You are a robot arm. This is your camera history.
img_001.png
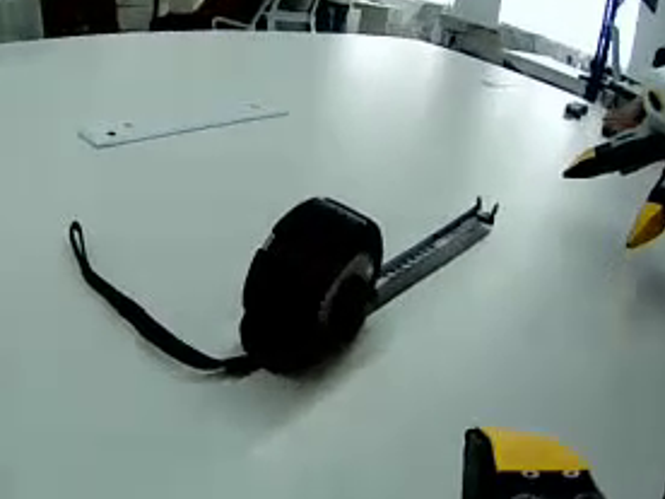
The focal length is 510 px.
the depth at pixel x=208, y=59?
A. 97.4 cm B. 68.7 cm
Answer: A
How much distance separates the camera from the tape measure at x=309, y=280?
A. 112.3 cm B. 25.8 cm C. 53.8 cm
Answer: B
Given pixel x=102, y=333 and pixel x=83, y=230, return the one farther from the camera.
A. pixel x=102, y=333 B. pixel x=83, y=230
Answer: B
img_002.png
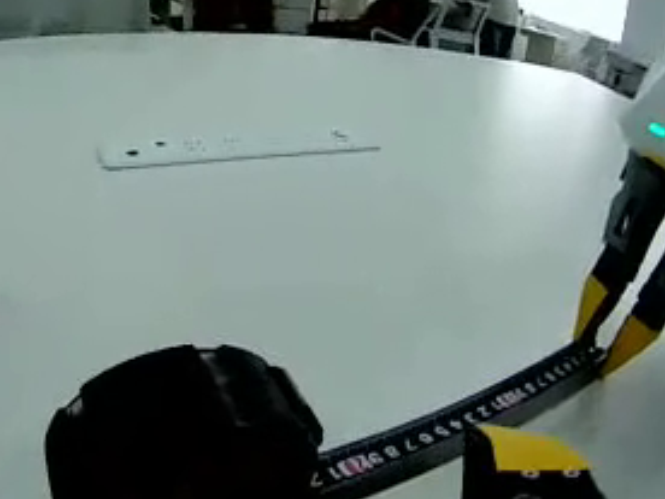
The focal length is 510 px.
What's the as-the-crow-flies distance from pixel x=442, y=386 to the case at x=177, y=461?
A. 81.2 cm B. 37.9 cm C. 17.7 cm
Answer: C
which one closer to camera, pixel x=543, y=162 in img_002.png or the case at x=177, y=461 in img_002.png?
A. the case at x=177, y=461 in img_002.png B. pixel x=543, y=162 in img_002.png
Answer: A
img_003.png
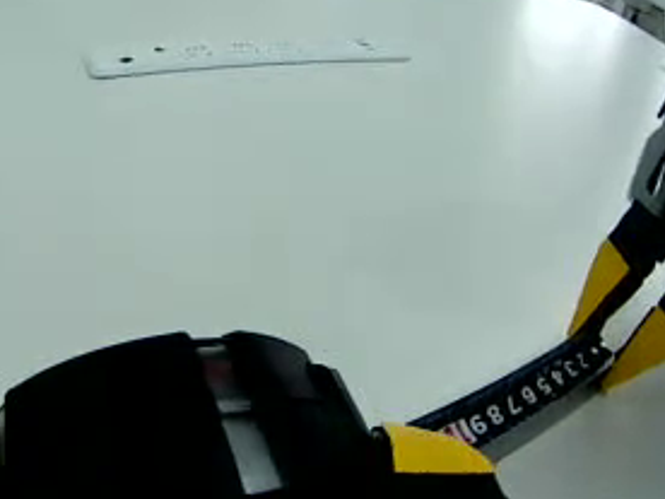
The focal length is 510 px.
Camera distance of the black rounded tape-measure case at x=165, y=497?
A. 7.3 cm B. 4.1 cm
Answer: A
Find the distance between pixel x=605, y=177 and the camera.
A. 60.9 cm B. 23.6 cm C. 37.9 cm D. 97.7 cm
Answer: C
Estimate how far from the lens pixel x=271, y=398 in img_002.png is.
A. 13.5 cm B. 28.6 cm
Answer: A
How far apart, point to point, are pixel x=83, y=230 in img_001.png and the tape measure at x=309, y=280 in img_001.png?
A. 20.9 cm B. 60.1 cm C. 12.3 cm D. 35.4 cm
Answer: A
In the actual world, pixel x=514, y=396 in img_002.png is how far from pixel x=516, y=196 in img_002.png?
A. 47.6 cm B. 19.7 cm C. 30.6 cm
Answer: C
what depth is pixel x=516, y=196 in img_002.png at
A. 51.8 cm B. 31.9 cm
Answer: A
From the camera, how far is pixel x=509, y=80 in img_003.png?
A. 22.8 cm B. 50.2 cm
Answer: B
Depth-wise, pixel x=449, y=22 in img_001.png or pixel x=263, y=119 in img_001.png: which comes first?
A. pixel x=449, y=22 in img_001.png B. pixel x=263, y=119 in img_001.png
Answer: B
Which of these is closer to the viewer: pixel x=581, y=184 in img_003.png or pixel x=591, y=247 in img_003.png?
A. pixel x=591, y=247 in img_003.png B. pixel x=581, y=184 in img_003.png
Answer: A
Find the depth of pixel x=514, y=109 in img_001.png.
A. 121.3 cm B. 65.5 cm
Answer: A
